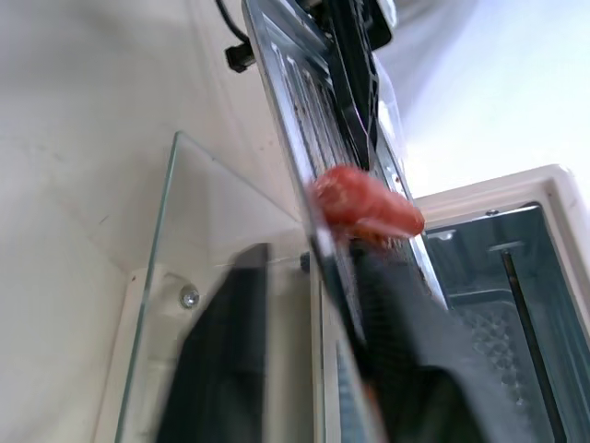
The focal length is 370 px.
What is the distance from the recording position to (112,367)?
157mm

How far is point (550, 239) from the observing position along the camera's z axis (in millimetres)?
224

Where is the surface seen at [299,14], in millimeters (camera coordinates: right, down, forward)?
(3, -74, 129)

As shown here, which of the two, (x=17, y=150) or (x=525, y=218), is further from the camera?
(x=525, y=218)

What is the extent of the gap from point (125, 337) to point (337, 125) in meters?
0.13

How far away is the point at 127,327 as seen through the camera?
0.553ft

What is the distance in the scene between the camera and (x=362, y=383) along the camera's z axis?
6.7 centimetres

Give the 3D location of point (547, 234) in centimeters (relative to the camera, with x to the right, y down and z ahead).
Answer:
(16.6, 0.9, 23.2)

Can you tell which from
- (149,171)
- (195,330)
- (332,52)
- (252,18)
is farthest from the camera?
(149,171)

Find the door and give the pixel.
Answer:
(221, 269)

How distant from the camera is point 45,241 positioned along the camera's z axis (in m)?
0.15

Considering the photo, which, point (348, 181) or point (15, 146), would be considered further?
point (15, 146)

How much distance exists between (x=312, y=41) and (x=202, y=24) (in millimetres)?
212

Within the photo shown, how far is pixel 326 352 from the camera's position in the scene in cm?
25.4

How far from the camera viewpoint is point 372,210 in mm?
90

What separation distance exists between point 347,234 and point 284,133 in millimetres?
29

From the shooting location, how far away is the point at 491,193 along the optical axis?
0.25 m

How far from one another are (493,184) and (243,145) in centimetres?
19.3
